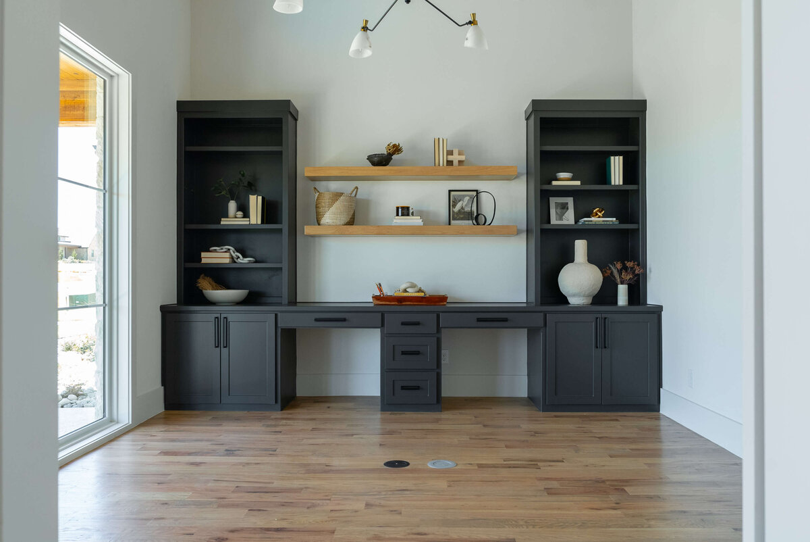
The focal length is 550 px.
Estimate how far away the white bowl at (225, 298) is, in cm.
440.6
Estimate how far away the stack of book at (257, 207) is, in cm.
452.7
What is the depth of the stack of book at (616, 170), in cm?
452.7
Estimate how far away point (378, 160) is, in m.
4.535
